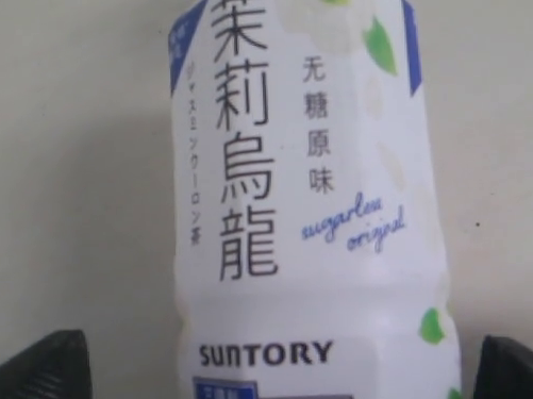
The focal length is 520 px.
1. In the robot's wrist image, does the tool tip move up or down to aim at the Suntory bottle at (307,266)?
up
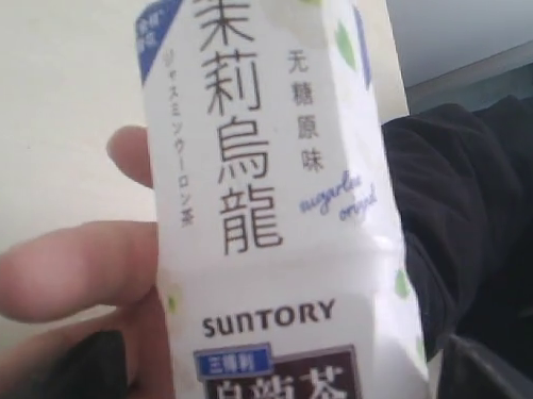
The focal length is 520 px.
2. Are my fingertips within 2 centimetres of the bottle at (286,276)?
nope
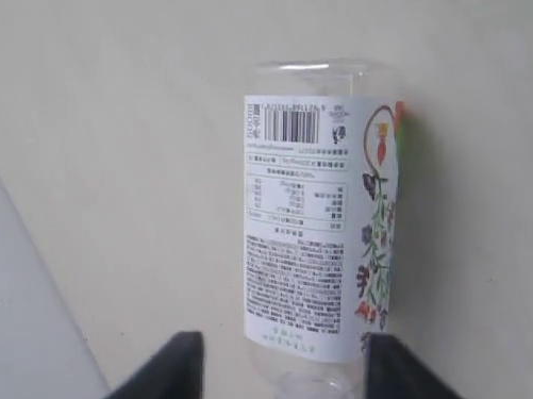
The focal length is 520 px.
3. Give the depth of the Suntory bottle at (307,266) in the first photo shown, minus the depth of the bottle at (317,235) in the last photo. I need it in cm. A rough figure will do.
-11 centimetres
